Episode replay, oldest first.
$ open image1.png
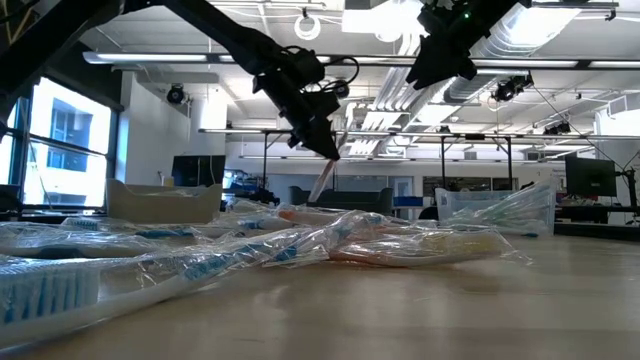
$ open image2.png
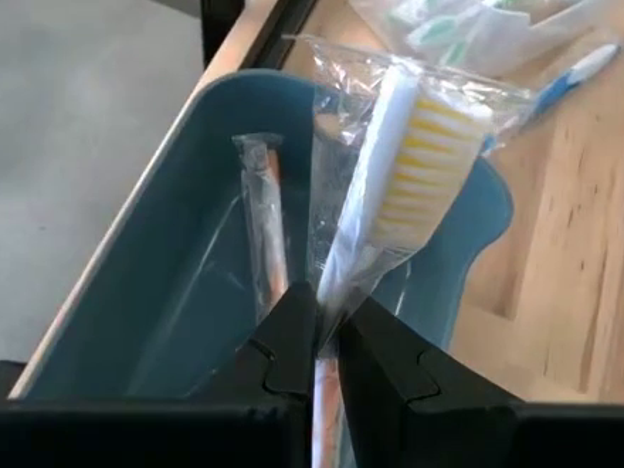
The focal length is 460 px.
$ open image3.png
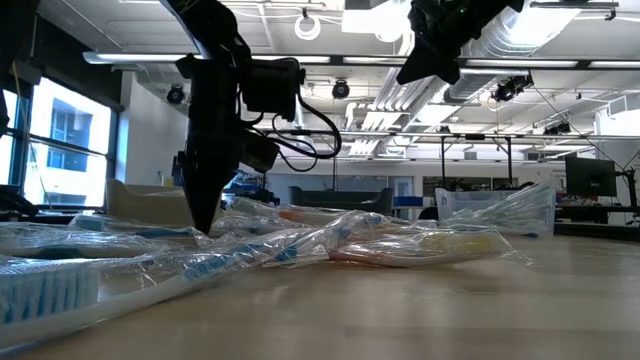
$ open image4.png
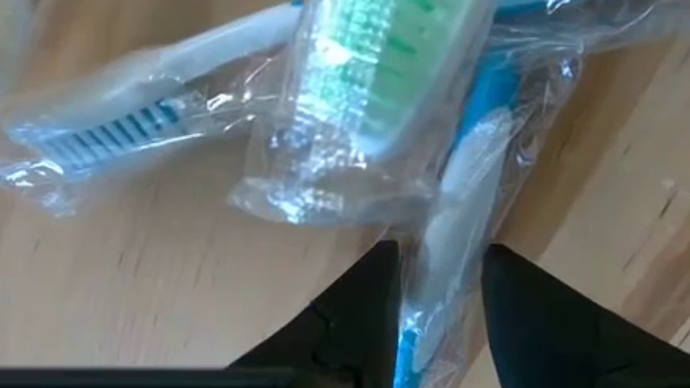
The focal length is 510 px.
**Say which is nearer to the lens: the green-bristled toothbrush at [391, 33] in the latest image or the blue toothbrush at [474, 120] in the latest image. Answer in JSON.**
{"result": "green-bristled toothbrush"}

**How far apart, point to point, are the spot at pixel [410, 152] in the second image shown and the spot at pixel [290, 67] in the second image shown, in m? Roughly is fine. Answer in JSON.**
{"result_m": 0.24}

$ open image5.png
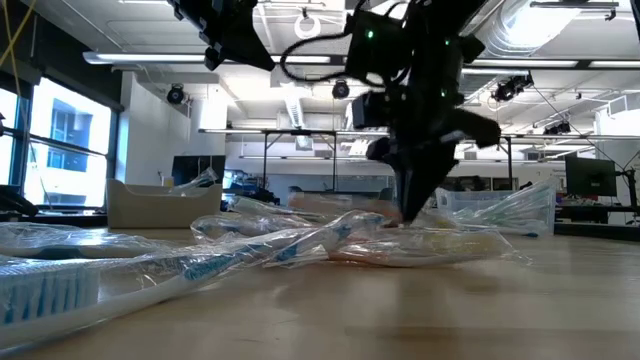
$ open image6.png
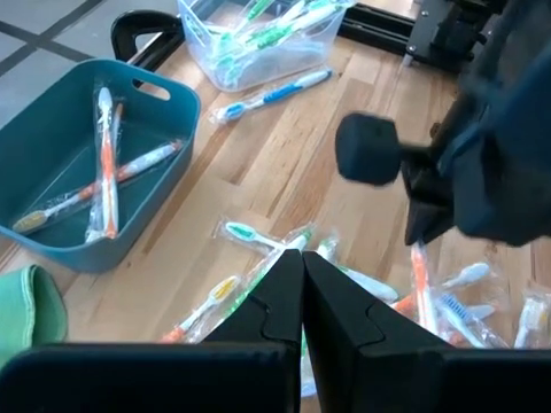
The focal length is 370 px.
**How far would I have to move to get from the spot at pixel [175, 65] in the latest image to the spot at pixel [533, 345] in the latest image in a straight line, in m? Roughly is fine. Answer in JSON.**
{"result_m": 0.52}

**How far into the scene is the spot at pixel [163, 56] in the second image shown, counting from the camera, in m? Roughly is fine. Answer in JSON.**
{"result_m": 1.30}

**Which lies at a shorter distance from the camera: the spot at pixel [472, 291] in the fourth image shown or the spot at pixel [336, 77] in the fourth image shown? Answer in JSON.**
{"result": "spot at pixel [336, 77] in the fourth image shown"}

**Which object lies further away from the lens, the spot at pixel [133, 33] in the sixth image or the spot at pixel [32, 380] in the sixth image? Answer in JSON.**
{"result": "spot at pixel [133, 33] in the sixth image"}

